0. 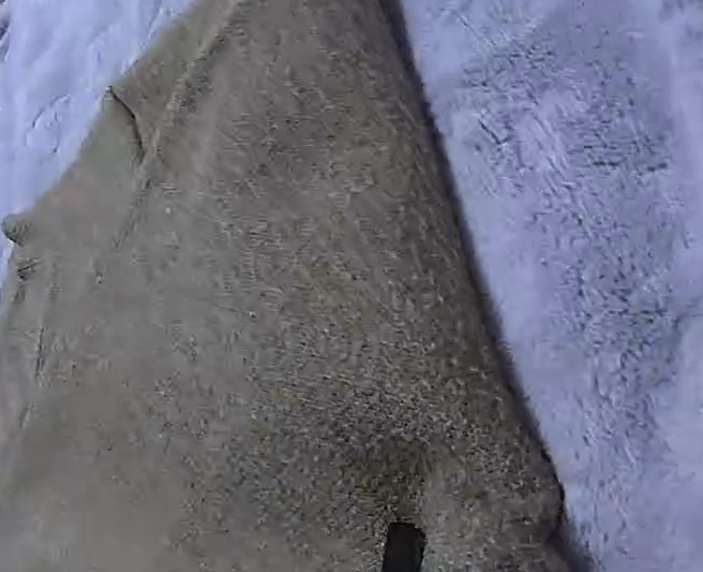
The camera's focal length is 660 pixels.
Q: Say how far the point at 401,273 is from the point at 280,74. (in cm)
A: 5.7 cm
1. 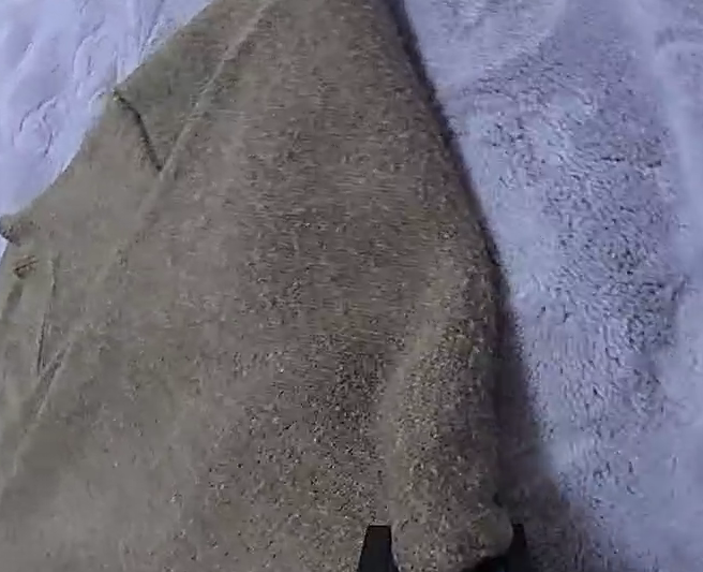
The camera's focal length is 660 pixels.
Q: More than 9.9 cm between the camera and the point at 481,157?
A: yes
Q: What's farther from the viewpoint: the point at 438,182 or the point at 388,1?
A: the point at 388,1
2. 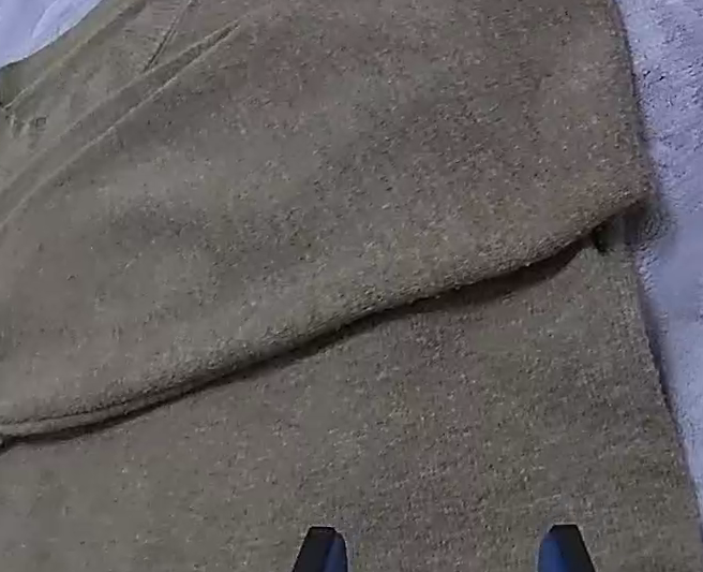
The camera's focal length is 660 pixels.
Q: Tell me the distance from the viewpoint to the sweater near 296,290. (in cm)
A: 22.2 cm
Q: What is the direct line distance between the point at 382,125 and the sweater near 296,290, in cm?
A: 6.3 cm
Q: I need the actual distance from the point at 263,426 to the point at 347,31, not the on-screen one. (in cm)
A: 14.6 cm
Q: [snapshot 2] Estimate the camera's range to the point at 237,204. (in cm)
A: 24.3 cm
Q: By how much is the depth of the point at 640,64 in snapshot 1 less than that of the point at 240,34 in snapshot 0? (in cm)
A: 4.9 cm
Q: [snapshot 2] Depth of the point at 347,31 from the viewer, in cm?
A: 23.7 cm
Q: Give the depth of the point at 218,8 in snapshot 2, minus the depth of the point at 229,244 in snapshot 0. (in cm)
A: 13.7 cm
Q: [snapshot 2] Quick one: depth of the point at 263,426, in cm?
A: 21.8 cm
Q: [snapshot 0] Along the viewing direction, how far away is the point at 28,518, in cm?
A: 23.6 cm
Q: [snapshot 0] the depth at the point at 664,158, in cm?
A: 8.5 cm
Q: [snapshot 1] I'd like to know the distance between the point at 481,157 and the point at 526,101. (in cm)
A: 1.4 cm
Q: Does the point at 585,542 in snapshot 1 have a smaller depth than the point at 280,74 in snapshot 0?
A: yes
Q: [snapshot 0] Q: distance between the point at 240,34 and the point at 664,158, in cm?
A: 10.8 cm
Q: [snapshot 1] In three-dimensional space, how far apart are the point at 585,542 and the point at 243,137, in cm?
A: 11.9 cm
